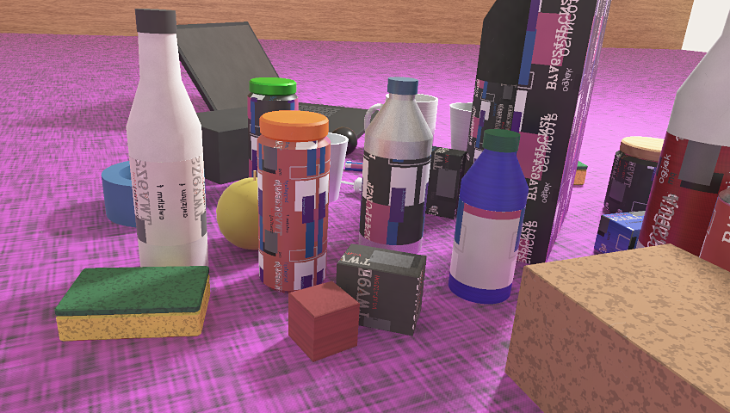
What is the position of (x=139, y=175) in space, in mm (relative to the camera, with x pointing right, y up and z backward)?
(-186, 26, -442)

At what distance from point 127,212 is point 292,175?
0.834 ft

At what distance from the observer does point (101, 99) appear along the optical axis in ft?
4.080

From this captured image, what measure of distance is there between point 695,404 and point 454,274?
0.253 metres

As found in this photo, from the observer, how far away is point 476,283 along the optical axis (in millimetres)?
474

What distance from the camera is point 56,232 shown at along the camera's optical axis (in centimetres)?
56.7

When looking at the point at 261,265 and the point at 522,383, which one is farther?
the point at 261,265

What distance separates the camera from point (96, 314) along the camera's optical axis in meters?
0.390

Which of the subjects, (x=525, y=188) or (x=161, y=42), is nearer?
(x=161, y=42)

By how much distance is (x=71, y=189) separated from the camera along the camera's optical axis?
0.688 meters

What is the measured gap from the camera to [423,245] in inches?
23.18

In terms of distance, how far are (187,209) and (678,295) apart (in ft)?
1.223

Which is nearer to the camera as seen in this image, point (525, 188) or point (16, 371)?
point (16, 371)

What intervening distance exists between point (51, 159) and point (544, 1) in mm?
714

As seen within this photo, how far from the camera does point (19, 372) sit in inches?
14.21

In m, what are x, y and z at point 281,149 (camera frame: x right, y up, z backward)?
(-0.066, 0.045, -0.425)

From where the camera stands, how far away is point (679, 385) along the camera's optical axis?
257 mm
